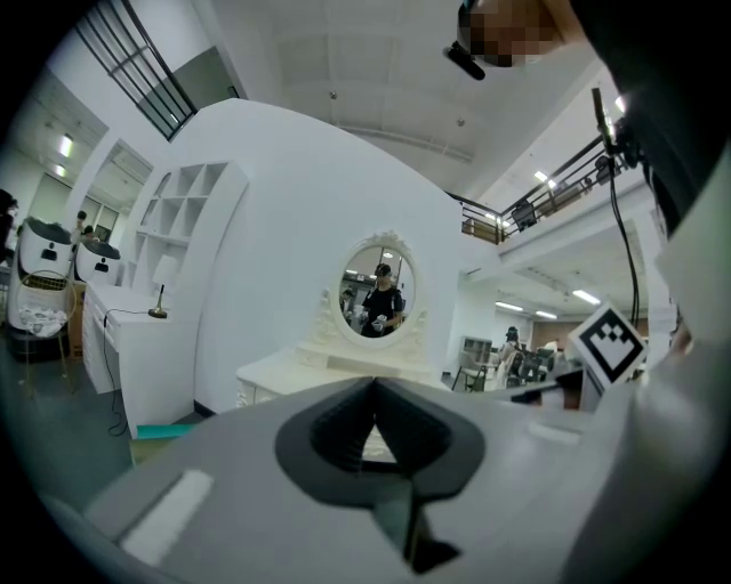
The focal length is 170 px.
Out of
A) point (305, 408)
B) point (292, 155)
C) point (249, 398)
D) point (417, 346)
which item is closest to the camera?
point (305, 408)

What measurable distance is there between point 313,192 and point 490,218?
3780mm

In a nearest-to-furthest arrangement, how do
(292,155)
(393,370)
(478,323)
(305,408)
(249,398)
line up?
(305,408)
(249,398)
(393,370)
(292,155)
(478,323)

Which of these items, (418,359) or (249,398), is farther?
(418,359)

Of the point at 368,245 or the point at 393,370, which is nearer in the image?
the point at 393,370

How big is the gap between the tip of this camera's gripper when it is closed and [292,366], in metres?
0.758

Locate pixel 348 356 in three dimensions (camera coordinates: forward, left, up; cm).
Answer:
(84.3, 9.9, -32.1)

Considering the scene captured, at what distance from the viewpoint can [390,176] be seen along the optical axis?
111.0 centimetres

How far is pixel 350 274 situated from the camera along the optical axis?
99.8 centimetres

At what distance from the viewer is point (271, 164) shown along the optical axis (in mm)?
1059

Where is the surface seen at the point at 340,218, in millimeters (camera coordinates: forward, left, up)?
(1033, 174, 479)

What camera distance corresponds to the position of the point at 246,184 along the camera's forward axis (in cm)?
100.3

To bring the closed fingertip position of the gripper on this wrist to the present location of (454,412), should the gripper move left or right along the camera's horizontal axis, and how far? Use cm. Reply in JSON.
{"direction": "right", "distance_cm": 2.9}

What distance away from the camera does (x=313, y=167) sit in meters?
1.079

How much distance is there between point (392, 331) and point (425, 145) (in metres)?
5.483

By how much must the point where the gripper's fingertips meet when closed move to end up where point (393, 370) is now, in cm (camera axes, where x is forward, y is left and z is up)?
(70.9, -11.9, -33.3)

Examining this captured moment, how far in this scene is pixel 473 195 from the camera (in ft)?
13.355

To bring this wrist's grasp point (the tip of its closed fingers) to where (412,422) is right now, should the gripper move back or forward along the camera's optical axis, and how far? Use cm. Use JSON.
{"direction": "back", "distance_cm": 3.8}

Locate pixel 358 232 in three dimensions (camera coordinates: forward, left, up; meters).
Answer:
(1.028, 0.063, 0.381)

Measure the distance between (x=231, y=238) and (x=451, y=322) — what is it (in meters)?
1.544

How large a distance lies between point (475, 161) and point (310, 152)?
207.52 inches

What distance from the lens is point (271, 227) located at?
0.994 meters

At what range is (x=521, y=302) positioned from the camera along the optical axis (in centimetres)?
403.6

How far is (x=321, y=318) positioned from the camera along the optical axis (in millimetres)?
921

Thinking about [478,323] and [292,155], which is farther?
[478,323]

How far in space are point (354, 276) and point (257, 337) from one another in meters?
0.684

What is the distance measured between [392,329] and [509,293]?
498.6 centimetres
